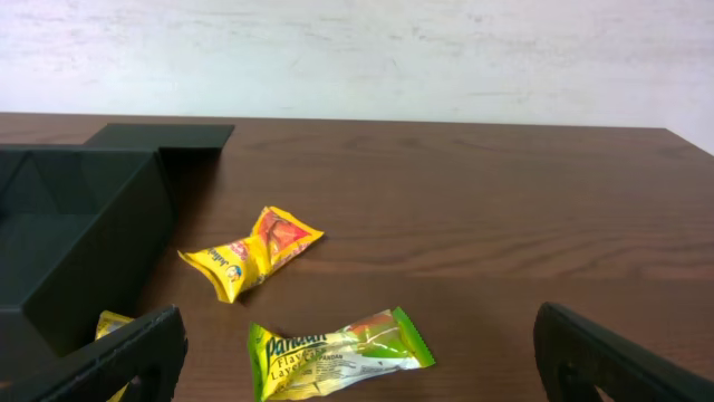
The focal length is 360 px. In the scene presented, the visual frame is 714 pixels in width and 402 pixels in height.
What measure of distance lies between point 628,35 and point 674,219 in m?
0.305

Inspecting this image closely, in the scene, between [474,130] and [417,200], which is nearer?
[417,200]

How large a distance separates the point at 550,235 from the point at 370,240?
0.622 feet

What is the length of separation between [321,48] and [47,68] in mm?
449

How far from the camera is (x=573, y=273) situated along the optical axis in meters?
0.333

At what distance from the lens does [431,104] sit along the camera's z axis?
0.604m

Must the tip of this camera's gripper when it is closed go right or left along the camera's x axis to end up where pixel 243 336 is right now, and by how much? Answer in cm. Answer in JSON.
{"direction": "left", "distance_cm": 8.3}

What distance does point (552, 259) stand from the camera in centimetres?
34.8

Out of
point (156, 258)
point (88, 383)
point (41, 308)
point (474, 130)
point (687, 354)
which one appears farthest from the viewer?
point (474, 130)

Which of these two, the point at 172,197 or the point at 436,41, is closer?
the point at 172,197

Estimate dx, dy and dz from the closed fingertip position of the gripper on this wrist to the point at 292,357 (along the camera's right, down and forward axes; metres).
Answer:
(-0.038, 0.063, 0.129)

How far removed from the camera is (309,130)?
0.569 metres

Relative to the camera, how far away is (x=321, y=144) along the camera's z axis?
0.531 metres

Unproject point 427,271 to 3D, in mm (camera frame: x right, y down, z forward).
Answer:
(68, 66, 331)

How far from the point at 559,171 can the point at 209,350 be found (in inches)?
18.35

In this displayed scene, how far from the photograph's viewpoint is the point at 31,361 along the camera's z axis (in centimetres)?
21.5

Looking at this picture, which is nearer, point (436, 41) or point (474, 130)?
point (436, 41)

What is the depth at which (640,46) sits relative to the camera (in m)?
0.548

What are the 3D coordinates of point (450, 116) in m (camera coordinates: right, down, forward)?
(0.164, -0.141, 0.616)

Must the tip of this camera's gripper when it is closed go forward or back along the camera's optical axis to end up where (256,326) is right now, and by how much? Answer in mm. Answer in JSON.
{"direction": "forward", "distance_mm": 151}

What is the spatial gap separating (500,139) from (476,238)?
0.255 metres

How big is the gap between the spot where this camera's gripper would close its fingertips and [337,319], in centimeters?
20.2

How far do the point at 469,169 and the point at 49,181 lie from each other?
46.7cm

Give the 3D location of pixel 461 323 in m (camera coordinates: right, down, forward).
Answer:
(0.085, 0.098, 0.287)

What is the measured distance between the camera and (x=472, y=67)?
569mm

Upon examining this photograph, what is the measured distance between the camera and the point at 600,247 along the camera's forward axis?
1.190 ft

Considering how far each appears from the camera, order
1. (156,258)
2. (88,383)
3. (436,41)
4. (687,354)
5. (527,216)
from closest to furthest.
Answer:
(88,383) < (687,354) < (156,258) < (527,216) < (436,41)
